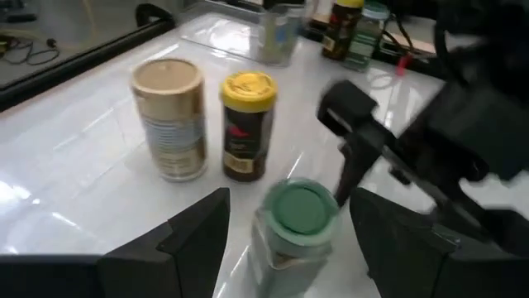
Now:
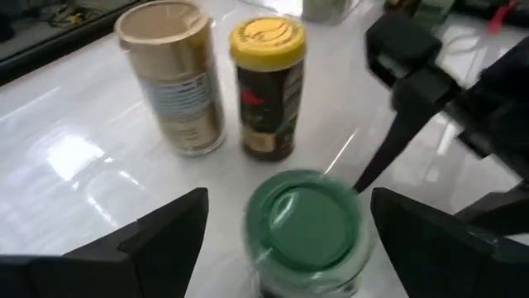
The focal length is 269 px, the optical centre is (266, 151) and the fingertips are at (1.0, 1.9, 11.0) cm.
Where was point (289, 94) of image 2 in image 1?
[265, 129]
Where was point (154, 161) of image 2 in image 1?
[149, 185]
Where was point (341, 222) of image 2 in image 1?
[318, 209]
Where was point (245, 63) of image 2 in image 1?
[234, 106]
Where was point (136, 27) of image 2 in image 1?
[148, 80]
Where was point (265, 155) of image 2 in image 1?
[245, 176]
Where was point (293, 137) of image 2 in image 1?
[265, 162]
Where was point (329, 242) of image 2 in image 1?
[313, 221]
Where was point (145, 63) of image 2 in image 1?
[153, 107]
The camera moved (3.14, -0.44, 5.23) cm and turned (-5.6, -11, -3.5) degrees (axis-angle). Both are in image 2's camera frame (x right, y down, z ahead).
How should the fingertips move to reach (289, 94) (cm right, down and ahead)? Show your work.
Same point in image 1: (265, 129)
Lens distortion: small
Corrected for the turn = (265, 129) rotated by (5.6, 11, 3.5) degrees = (320, 103)
Disparity in x = 320 - 289 = 31 px
Pixels from centre = 320 - 266 = 54 px
Depth = (focal length * move right - pixels from centre * move ahead) / disparity = (269 * 3.14 - 54 * 5.23) / 31 = (844.66 - 282.42) / 31 = 562.24 / 31 = 18.1 cm
Right of the camera = (x - centre x) * depth / focal length = (289 - 266) * 18.1 / 269 = 1.5 cm
Down from the camera = (y - centre y) * depth / focal length = (94 - 151) * 18.1 / 269 = -3.8 cm
From the fingertips = (right, down, depth) - fingertips = (1.5, -3.8, 18.1) - (1.0, 1.9, 11.0) = (0.5, -5.7, 7.1) cm
Between the fingers? no
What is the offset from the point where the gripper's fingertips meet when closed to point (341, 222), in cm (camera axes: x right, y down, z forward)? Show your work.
Same point in image 1: (318, 209)
Lens distortion: small
Corrected for the turn = (318, 209) rotated by (5.6, 11, 3.5) degrees = (370, 189)
Disparity in y = 189 - 222 = -33 px
Pixels from centre = 189 - 151 = 38 px
Depth = (focal length * move down - pixels from centre * move ahead) / disparity = (269 * (-0.44) - 38 * 5.23) / (-33) = (-118.36 - 198.74) / (-33) = -317.1 / (-33) = 9.6 cm
Right of the camera = (x - centre x) * depth / focal length = (341 - 266) * 9.6 / 269 = 2.7 cm
Down from the camera = (y - centre y) * depth / focal length = (222 - 151) * 9.6 / 269 = 2.5 cm
From the fingertips = (right, down, depth) - fingertips = (2.7, 2.5, 9.6) - (1.0, 1.9, 11.0) = (1.7, 0.6, -1.4) cm
Between the fingers? yes
